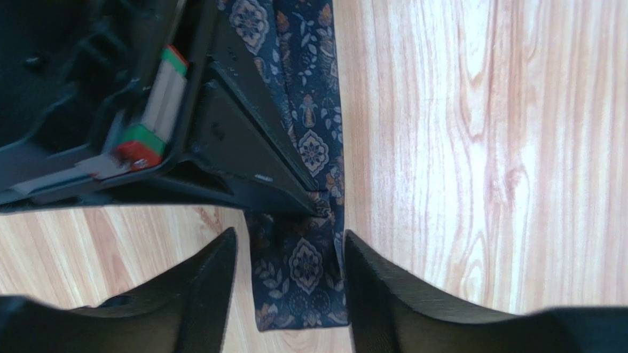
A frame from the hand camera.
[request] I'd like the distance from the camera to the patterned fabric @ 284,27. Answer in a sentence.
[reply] Relative to the camera, the patterned fabric @ 284,27 sits at a depth of 5.6 inches.
